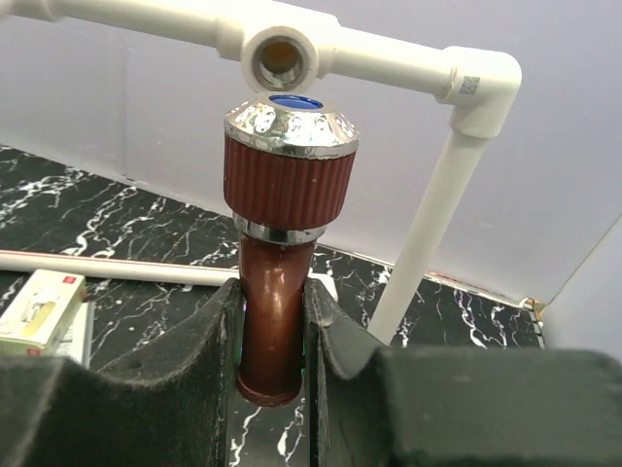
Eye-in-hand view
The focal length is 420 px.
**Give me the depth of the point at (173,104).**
around 66.7cm

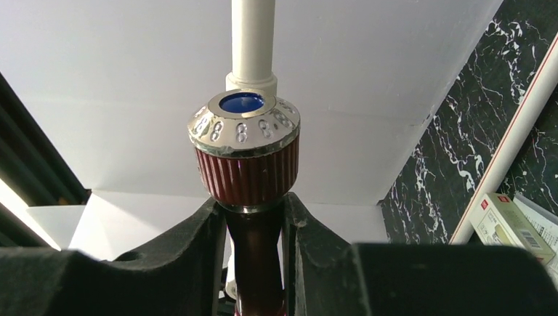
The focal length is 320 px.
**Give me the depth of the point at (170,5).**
around 54.4cm

